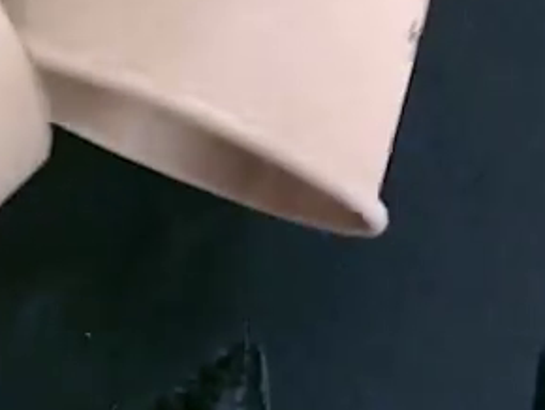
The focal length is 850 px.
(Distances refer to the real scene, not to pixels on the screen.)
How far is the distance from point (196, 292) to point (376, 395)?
8.3cm

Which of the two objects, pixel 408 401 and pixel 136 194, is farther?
pixel 408 401

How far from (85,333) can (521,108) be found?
0.14m

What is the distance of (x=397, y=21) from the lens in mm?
114

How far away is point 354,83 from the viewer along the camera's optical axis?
0.11 m

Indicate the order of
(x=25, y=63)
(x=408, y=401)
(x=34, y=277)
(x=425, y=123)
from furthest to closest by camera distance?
(x=408, y=401)
(x=425, y=123)
(x=34, y=277)
(x=25, y=63)

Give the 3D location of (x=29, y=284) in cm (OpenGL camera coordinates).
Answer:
(-4.6, -1.5, -16.4)

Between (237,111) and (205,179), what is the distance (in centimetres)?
6.0

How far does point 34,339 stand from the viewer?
0.553ft

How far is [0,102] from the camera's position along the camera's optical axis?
0.322 feet

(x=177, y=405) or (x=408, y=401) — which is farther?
(x=408, y=401)

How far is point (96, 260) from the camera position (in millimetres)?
172

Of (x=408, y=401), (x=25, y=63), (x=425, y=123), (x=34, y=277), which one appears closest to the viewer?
(x=25, y=63)

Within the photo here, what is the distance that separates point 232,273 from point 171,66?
102mm

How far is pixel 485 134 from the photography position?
24.2 centimetres

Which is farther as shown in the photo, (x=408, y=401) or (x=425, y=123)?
(x=408, y=401)

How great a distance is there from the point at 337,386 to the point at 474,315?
0.06m

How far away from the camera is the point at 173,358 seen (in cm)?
19.3

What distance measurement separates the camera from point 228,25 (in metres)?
0.10

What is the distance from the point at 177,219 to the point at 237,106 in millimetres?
83

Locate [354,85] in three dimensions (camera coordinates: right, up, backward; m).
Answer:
(0.011, 0.015, -0.110)

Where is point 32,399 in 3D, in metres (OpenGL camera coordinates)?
(-0.048, -0.039, -0.173)

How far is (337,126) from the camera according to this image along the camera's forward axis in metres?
0.11
